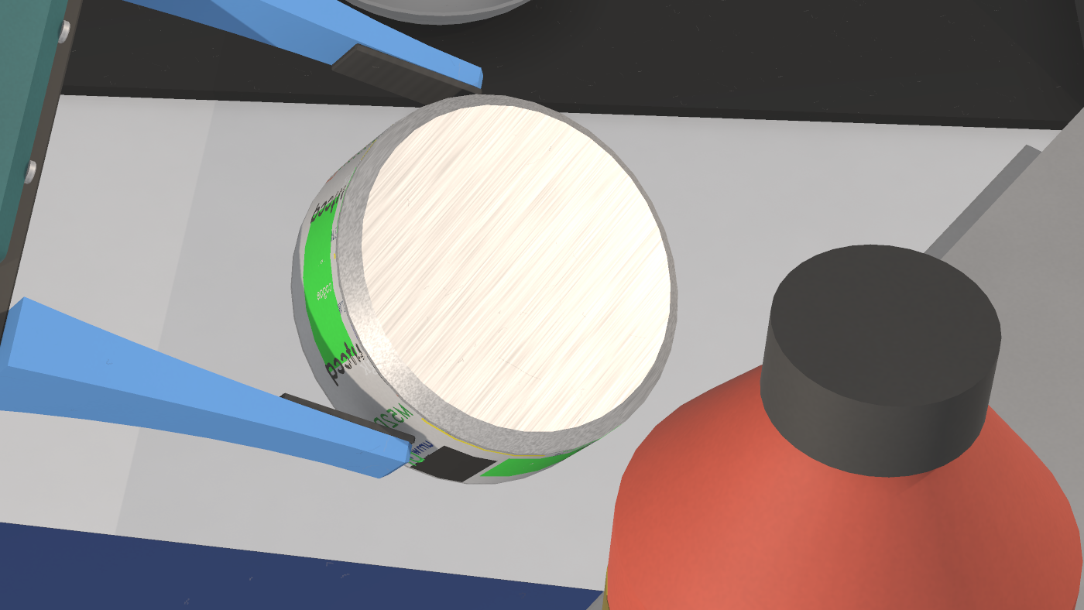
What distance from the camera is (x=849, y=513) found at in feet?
1.683

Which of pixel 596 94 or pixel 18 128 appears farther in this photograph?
pixel 596 94

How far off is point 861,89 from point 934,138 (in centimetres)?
5.2

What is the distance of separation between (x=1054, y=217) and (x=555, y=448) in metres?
0.189

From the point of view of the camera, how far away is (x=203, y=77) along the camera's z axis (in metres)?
2.218

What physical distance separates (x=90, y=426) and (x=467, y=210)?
3.817 feet

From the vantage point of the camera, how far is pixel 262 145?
7.190 ft

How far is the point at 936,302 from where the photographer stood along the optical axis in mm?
515

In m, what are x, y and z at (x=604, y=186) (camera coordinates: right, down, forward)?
(0.014, -0.027, 0.905)

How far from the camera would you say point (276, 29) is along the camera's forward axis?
900mm

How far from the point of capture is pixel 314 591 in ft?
3.531

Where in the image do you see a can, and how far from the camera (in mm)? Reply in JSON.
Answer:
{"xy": [485, 288], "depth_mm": 883}

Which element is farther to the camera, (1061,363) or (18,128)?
(18,128)

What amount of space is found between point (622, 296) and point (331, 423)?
0.250 feet

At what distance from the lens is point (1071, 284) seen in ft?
2.336

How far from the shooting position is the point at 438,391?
0.871 meters

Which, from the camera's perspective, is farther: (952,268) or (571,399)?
(571,399)

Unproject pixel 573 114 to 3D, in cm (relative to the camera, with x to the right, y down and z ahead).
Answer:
(1.8, -10.7, 222.8)
